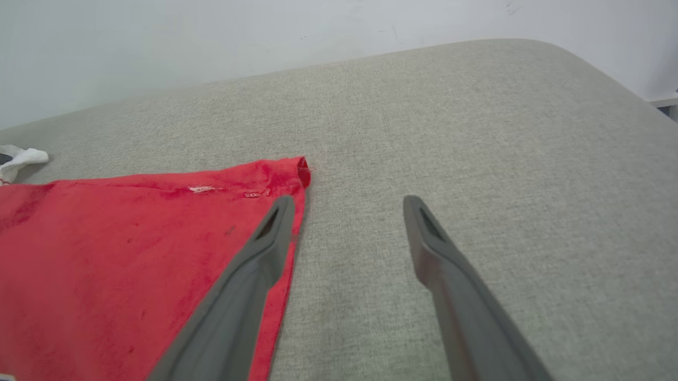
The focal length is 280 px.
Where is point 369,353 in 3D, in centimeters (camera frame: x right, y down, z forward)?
(1.4, 7.7, 12.9)

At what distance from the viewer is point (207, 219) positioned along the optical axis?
0.182 metres

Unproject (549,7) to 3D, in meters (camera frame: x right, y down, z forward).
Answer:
(0.380, -0.331, 0.466)

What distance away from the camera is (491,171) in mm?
186

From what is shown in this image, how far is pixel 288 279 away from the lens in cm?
15.1

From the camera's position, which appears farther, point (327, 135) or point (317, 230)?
point (327, 135)

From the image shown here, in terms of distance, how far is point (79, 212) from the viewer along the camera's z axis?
20.6 centimetres

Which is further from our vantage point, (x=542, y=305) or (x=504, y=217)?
(x=504, y=217)

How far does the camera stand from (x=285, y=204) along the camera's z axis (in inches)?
3.92

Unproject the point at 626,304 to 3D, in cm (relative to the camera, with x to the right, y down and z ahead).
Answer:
(14.3, 5.7, 12.6)

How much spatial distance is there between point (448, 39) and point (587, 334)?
0.526 metres

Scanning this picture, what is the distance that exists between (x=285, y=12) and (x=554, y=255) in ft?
1.653

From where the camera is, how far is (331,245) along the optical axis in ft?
0.538

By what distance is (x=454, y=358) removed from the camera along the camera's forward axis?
2.53 inches

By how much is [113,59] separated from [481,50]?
0.616 metres

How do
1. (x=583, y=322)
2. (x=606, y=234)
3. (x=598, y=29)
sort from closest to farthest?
(x=583, y=322), (x=606, y=234), (x=598, y=29)

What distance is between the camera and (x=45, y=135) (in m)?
0.324

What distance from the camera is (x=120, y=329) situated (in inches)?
5.71

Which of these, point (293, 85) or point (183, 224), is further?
point (293, 85)

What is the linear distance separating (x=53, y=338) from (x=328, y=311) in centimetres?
15.6

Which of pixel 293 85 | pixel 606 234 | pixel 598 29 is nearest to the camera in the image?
pixel 606 234

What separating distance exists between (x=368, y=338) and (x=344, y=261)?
41mm

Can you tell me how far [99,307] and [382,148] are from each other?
20.7 centimetres
